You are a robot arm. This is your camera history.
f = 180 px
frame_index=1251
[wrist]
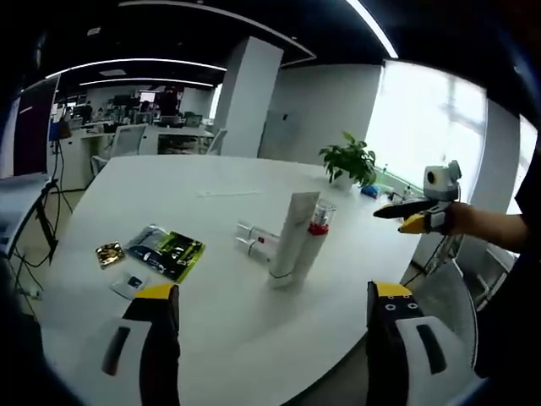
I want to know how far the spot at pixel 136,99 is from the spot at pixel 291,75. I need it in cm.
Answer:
424.7
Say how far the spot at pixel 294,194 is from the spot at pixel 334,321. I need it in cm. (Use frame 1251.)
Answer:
23.4
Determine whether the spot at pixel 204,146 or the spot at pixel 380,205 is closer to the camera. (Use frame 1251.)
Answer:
spot at pixel 380,205
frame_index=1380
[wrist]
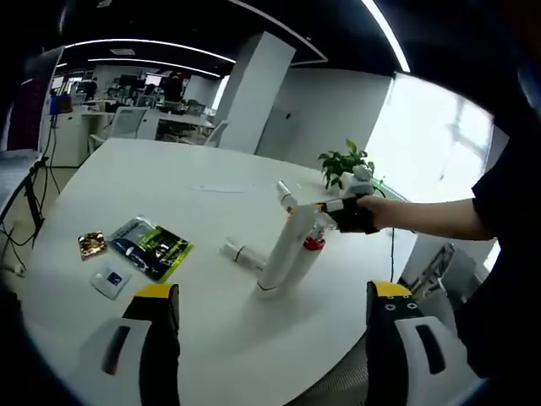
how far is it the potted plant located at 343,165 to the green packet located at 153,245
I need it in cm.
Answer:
101.6
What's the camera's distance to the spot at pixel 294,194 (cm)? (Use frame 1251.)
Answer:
22.4
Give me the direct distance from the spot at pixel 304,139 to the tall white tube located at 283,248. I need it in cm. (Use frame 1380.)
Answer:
330.8
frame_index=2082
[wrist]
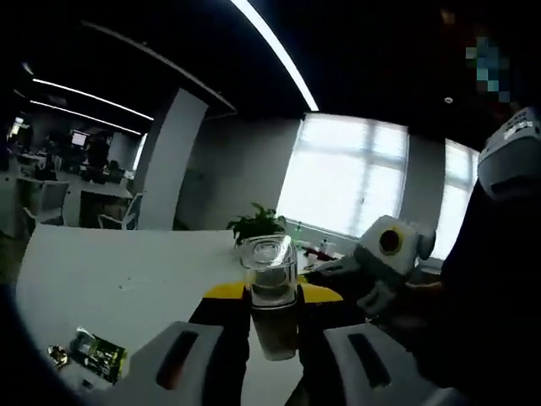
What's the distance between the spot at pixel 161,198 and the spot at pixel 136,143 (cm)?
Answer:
424.0
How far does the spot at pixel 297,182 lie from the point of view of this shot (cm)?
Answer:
273.6
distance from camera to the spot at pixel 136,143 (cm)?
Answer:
475.6
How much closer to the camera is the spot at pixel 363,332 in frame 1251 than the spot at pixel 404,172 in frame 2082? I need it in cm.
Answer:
176.5
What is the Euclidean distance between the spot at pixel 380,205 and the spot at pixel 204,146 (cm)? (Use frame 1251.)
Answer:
281.3
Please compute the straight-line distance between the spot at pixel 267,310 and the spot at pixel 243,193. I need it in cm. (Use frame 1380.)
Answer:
44.3
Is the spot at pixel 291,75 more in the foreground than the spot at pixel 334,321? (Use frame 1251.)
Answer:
no
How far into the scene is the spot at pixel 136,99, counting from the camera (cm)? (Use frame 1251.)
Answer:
324.3
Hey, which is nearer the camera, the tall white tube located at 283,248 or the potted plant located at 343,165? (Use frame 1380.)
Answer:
tall white tube
